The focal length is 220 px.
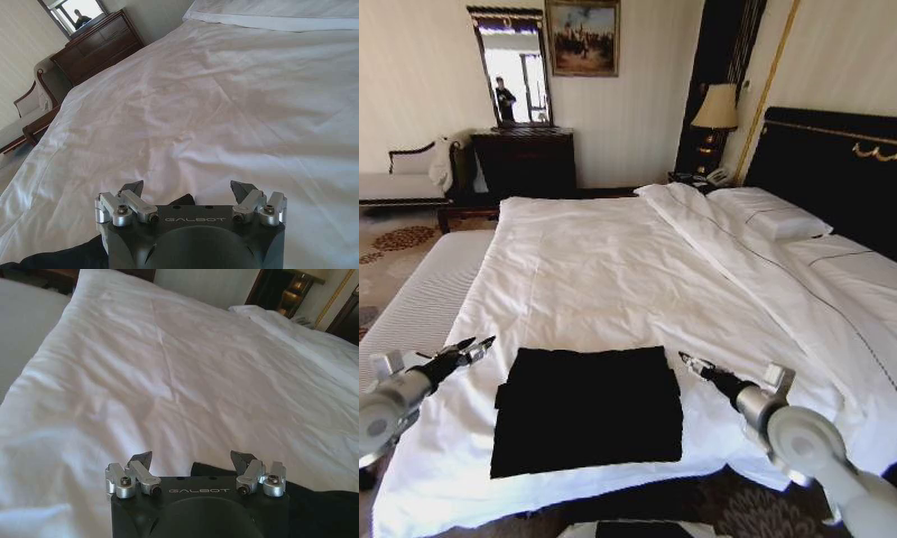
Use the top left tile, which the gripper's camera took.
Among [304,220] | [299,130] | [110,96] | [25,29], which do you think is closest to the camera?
[304,220]

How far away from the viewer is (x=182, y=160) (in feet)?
1.530

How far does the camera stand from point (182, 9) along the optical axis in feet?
10.505

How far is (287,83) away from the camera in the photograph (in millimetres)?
456

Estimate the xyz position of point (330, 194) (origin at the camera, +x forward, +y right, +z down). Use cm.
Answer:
(26.5, 18.7, 7.2)

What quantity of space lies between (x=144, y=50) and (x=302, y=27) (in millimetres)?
1130

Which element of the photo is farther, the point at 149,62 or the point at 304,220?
the point at 149,62

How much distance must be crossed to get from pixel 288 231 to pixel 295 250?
21mm

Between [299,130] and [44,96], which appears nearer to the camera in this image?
[299,130]

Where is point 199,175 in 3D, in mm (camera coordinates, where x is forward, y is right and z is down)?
(411, 43, 74)

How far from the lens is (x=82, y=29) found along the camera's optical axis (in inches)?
123.37

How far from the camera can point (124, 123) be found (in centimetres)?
75.1

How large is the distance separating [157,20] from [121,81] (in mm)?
2535

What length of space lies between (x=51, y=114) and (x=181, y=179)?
170.3 centimetres

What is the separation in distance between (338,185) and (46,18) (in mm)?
3824

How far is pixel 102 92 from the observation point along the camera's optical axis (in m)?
1.163

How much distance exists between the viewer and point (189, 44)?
3.363 ft

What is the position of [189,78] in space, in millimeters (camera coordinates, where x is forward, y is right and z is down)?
(765, 43, -202)

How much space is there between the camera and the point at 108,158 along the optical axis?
63.7 centimetres

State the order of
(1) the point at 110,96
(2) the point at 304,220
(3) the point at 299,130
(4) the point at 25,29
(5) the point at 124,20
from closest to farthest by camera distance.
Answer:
1. (2) the point at 304,220
2. (3) the point at 299,130
3. (1) the point at 110,96
4. (5) the point at 124,20
5. (4) the point at 25,29

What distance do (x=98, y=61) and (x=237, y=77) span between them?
282.3cm

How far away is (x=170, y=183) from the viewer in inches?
17.35

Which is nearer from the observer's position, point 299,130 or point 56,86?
point 299,130
